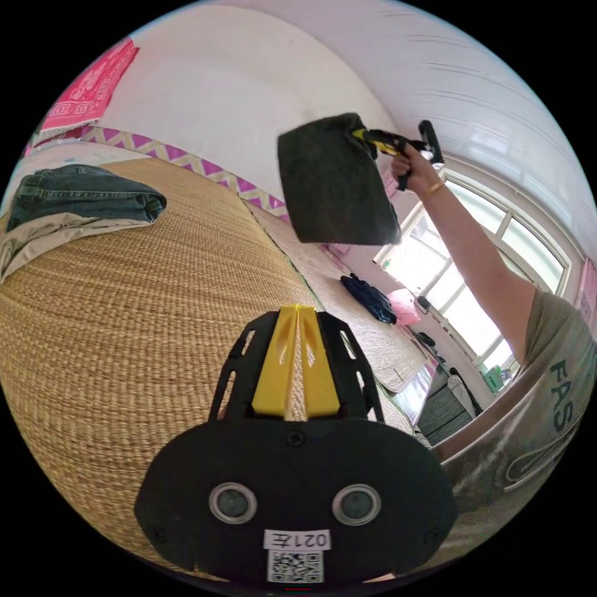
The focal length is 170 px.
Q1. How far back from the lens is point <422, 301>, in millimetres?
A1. approx. 1541 mm

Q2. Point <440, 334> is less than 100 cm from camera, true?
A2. no

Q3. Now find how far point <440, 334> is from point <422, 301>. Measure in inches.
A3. approx. 15.0 in

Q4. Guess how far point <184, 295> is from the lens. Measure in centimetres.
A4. approx. 21.4 cm

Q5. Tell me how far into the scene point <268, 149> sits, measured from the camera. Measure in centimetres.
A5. approx. 131.2 cm

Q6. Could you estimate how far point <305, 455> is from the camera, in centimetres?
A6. approx. 4.1 cm

